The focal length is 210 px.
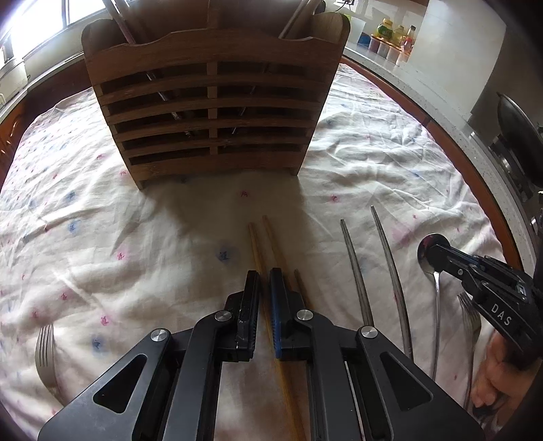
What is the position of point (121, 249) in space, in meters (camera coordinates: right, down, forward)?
(-0.098, 0.019, 0.123)

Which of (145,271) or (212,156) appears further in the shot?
(212,156)

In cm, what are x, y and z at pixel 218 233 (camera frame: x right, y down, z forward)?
(-2.9, 0.7, 13.9)

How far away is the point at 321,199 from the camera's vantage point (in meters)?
0.168

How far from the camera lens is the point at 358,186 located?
7.19 inches

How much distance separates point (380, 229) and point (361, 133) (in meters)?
0.147

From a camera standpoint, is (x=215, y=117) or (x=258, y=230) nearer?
(x=215, y=117)

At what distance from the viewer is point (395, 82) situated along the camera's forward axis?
1.210ft

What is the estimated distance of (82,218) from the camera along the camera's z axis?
0.421ft

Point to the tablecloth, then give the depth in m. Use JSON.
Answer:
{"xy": [101, 210], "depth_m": 0.135}

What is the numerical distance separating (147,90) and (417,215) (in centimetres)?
25.3

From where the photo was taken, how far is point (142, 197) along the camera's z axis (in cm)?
14.6

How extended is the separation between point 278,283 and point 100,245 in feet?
0.426

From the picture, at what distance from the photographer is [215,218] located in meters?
0.144

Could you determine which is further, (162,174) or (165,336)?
(162,174)

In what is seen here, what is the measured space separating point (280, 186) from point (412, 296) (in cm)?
14.6

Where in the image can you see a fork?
(45, 356)

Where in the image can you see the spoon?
(437, 305)

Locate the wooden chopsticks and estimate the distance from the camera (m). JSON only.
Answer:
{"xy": [256, 249], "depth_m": 0.137}

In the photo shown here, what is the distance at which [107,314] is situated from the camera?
0.098 meters

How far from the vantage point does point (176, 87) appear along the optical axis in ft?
0.301

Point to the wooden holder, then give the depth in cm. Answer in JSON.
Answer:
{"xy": [213, 102], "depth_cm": 10.7}
